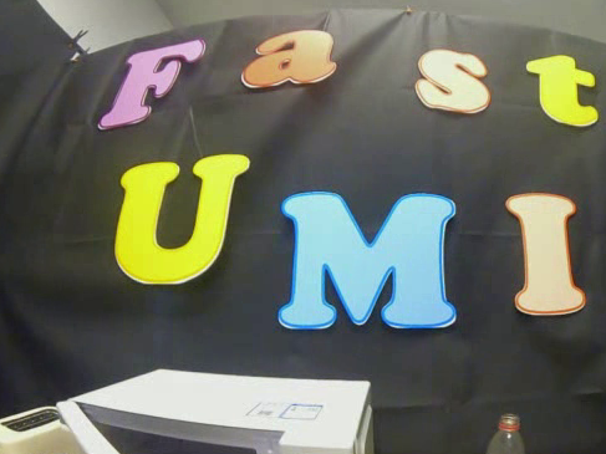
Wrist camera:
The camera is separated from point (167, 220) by 0.852 m.
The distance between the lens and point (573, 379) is 0.602 m.
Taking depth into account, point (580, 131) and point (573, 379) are 0.676 m apart.
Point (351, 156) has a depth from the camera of 0.840 m.
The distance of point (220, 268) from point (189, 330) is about 0.154 m.
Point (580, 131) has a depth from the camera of 0.783 m.
